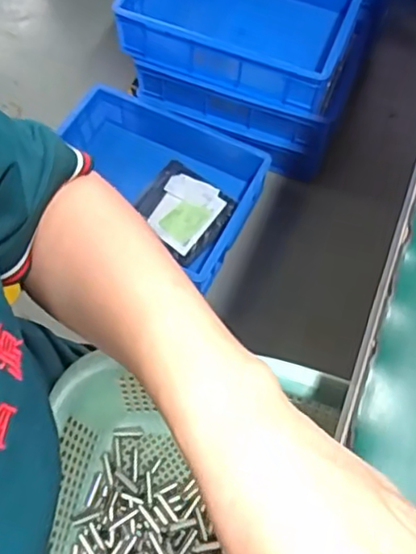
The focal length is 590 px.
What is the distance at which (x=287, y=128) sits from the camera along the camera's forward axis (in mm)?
1104

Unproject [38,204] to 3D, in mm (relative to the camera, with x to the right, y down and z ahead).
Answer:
(-89, -39, 310)

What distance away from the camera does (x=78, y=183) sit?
328 millimetres

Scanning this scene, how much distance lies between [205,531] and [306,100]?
2.585 ft

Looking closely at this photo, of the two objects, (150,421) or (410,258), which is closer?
(410,258)

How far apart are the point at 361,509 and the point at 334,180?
3.380ft

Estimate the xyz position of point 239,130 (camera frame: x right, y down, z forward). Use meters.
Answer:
(0.062, -0.299, 1.163)

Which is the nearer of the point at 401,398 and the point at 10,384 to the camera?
the point at 10,384

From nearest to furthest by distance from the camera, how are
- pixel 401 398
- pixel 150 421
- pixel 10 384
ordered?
1. pixel 10 384
2. pixel 401 398
3. pixel 150 421

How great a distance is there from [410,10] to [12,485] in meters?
1.600

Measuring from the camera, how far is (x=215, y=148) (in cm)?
118.9

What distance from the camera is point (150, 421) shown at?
438mm

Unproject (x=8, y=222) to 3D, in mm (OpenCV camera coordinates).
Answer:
(-98, -28, 292)

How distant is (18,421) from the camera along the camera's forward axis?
9.33 inches

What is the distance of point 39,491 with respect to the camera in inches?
9.62

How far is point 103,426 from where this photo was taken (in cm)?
43.0

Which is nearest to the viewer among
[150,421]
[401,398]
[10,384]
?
[10,384]

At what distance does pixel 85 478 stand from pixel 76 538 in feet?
0.117

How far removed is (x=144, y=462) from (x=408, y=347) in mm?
209

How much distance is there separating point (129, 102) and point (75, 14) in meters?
0.719

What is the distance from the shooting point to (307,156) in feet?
3.742

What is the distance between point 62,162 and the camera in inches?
12.64
